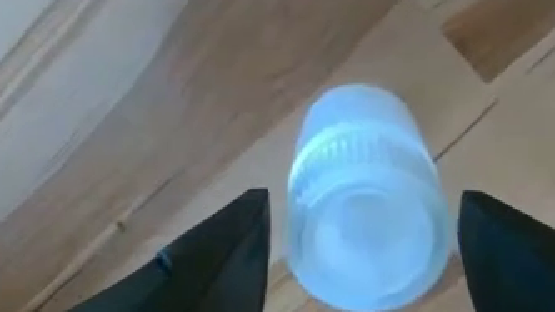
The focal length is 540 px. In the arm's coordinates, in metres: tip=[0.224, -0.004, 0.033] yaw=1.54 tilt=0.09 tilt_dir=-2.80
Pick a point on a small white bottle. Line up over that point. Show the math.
Small white bottle: pixel (362, 219)
Spot straight below the gripper: (375, 217)
Offset right in the image: about -0.003 m
Offset up in the image: about 0.004 m
Image right, in the arm's axes = (cos(yaw), sin(yaw)) = (cos(1.54), sin(1.54)) = (0.031, 1.000)
Image up, in the arm's axes = (-sin(yaw), cos(yaw)) = (-1.000, 0.031)
Move = offset right * image right + offset up * image up = -0.003 * (0.031, 1.000) + 0.004 * (-1.000, 0.031) = (-0.004, -0.003) m
Target = tip + move = (0.224, -0.004) + (-0.004, -0.003) = (0.220, -0.007) m
Distance to move = sqrt((-0.004)^2 + (-0.003)^2) = 0.005 m
Lined up to begin with (within 0.02 m)? 0.005 < 0.02, so yes
